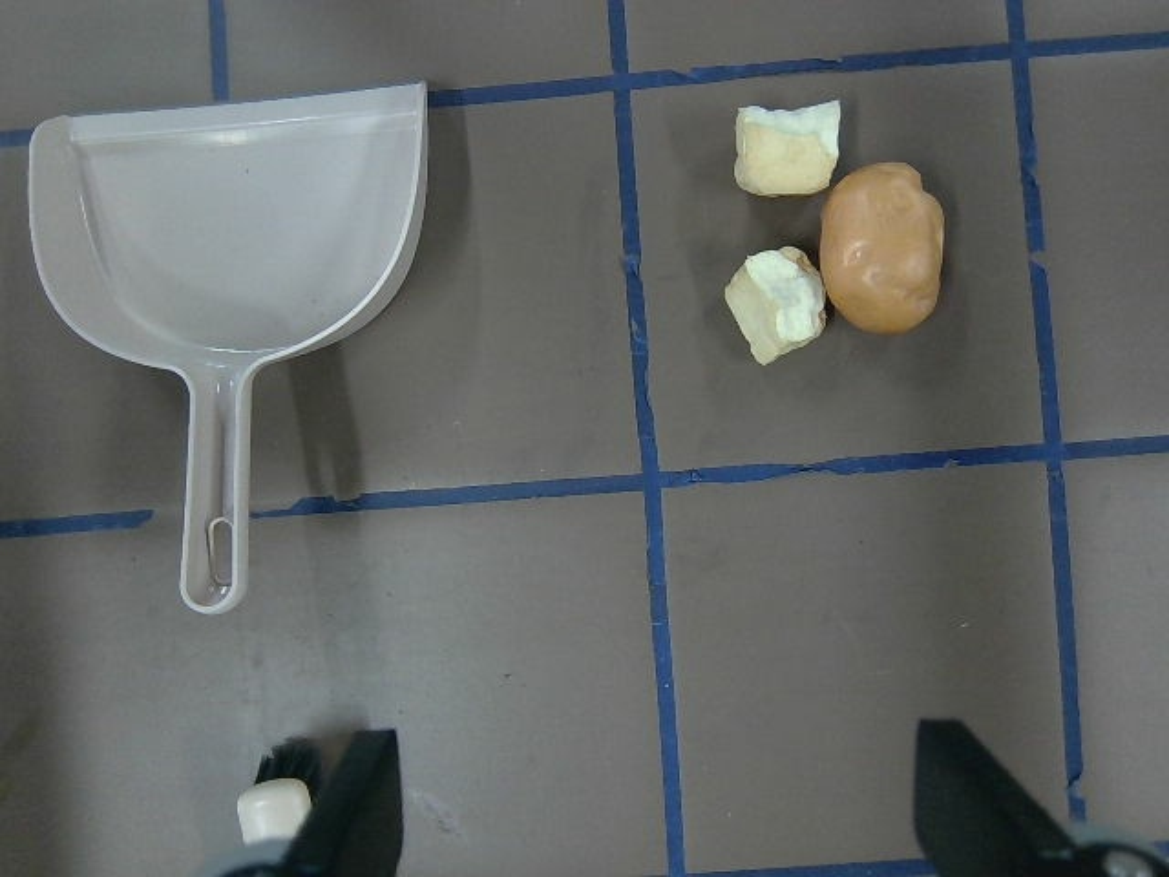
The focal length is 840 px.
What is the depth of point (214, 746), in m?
0.509
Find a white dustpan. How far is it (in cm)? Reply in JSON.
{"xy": [216, 242], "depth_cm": 50.9}
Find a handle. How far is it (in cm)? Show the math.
Location: (212, 580)
Opposite edges: (213, 613), (217, 368)
Span in pixels = √((217 - 213)² + (613 - 368)²) = 245 px
True span ≈ 13.0 cm
Depth = focal length × true span / span in pixels = 840 × 13.0 / 245 = 44.6 cm
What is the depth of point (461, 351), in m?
0.508
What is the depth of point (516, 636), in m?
0.505
